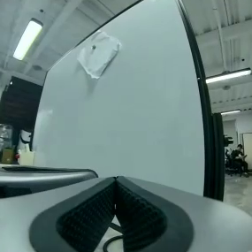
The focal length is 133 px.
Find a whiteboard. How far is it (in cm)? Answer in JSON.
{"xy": [126, 111], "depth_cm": 39.1}
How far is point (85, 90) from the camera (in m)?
0.579
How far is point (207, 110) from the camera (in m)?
0.239
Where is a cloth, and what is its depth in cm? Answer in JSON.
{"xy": [98, 55], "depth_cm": 55.7}
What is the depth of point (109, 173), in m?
0.383
